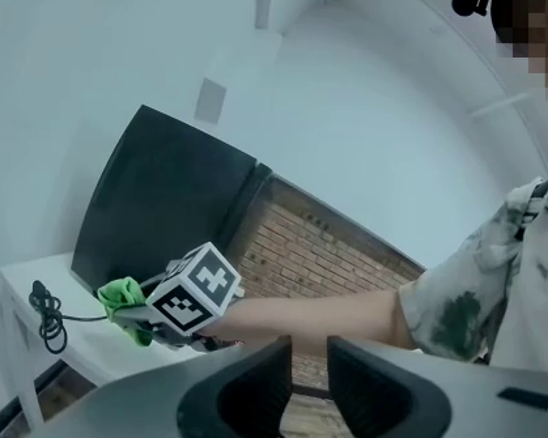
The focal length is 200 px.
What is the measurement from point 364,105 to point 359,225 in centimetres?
87.7

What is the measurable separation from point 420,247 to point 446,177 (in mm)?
691

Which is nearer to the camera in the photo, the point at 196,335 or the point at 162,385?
the point at 162,385

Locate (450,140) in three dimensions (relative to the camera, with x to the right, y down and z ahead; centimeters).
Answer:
(155.5, -76.7, 130.7)

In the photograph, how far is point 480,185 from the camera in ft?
4.41

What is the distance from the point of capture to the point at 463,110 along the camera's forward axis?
1.32 metres

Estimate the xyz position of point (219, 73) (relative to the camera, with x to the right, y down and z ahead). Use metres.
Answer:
(-0.317, -0.774, 0.951)

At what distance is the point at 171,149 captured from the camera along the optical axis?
1.376 feet

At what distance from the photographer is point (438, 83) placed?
129.1 cm

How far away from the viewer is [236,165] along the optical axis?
41.6 centimetres

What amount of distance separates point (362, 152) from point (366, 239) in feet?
2.09

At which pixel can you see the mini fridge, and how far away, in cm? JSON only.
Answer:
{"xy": [161, 208], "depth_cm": 41.5}

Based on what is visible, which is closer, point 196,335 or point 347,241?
point 196,335

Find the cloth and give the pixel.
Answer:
(123, 292)

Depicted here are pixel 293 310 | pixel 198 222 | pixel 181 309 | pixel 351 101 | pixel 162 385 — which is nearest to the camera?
pixel 162 385

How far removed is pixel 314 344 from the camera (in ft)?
0.73

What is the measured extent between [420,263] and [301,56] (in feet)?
5.94

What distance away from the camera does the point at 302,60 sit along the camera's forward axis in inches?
47.06

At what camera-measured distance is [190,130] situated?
41.9 cm
